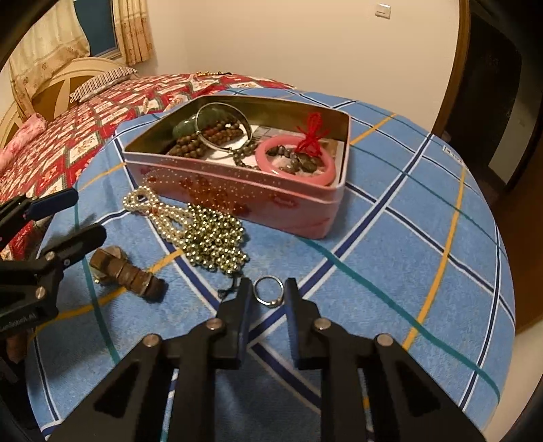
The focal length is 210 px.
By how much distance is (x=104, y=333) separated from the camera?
0.095 meters

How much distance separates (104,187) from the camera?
0.176 meters

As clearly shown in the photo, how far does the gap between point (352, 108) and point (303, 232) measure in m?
0.285

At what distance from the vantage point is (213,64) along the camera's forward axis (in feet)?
4.809

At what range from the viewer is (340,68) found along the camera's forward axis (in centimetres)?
91.4

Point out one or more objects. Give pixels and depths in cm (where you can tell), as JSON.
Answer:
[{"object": "small silver ring", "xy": [268, 291]}, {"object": "blue checked tablecloth", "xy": [389, 237], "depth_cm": 14.4}]

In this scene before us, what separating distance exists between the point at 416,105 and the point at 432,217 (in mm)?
1150

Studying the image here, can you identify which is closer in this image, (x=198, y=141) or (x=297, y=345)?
(x=297, y=345)

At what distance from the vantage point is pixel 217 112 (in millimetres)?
205

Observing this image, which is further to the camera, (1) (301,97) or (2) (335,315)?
(1) (301,97)

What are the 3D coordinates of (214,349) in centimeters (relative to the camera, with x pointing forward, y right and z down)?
(6.5, -1.9, 4.3)

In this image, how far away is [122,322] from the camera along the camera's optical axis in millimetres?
103

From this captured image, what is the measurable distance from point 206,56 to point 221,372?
2.297 m

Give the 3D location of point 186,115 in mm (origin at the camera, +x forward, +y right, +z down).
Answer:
(219, -99, -146)

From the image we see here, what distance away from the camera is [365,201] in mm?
168

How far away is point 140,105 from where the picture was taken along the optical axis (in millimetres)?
353

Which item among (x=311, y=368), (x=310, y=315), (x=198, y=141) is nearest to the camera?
(x=311, y=368)

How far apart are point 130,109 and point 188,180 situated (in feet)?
1.309
